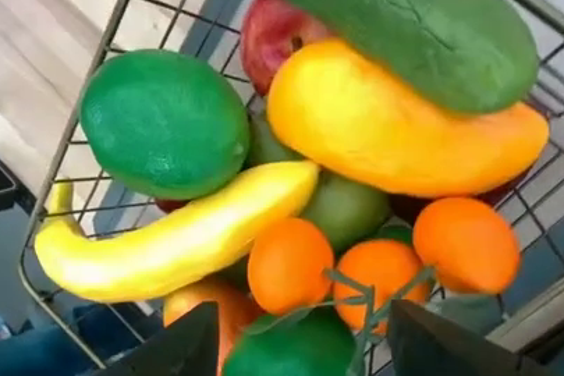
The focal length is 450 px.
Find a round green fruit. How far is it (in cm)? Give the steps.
Pixel: (163, 110)
Opposite edges: (81, 125), (247, 125)
Size in the image = 247 - 81 = 166 px
Actual size ≈ 7.8 cm
Distance = focal length × actual size / size in the image = 450 × 7.8 / 166 = 21.1 cm
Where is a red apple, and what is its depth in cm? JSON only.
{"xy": [280, 28], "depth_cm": 22.5}
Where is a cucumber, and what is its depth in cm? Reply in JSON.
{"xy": [447, 35], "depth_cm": 13.7}
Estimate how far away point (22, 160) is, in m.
0.446
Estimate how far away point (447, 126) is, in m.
0.164
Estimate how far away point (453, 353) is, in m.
0.076
